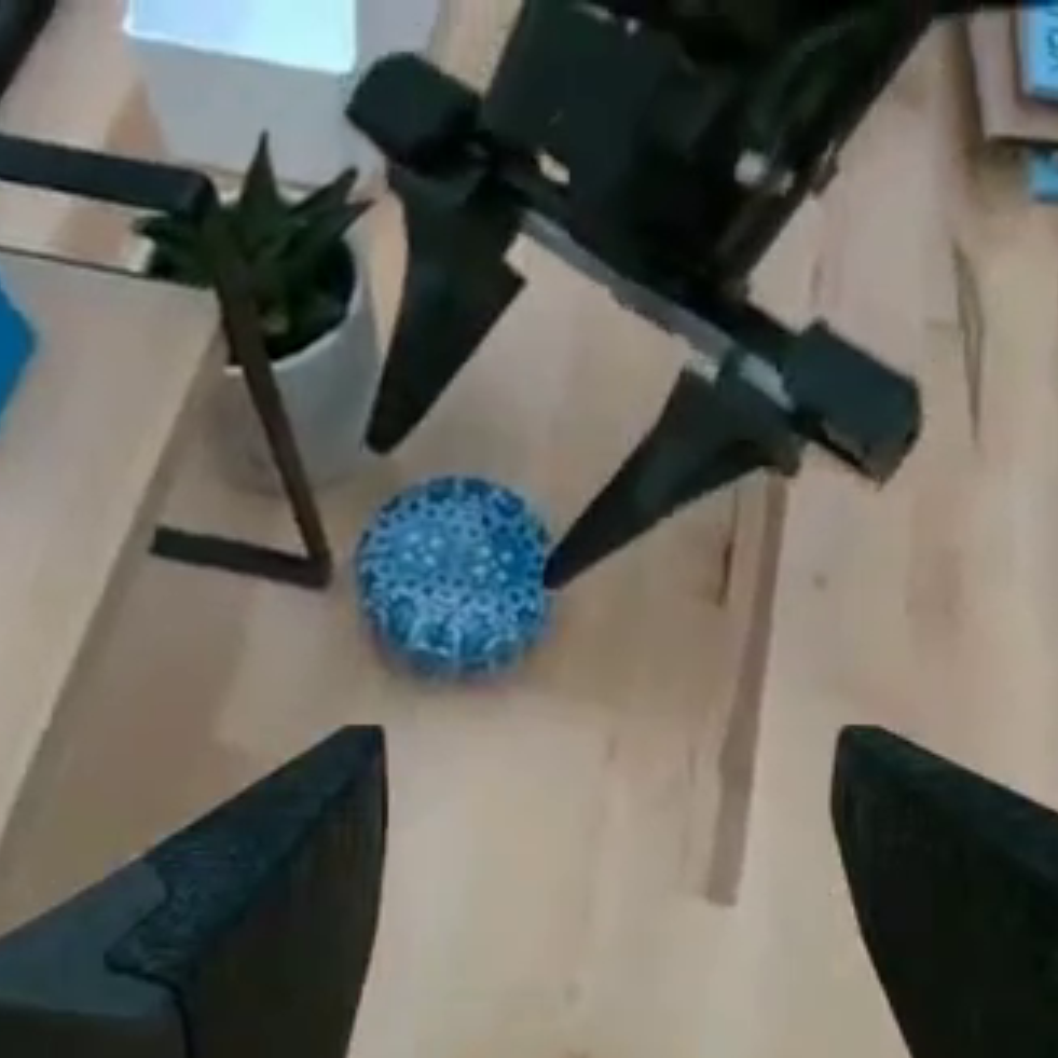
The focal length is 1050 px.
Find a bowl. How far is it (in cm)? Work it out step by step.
Pixel: (457, 577)
Edges: (454, 477), (454, 677)
Size in pixels = 677 - 477 = 200 px
Actual size ≈ 6.5 cm
Depth = focal length * actual size / size in pixels = 1050 * 6.5 / 200 = 34.1 cm
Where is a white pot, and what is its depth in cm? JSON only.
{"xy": [328, 383], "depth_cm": 33.5}
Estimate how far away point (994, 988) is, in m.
0.078
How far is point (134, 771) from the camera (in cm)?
33.7
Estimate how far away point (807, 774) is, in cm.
34.4
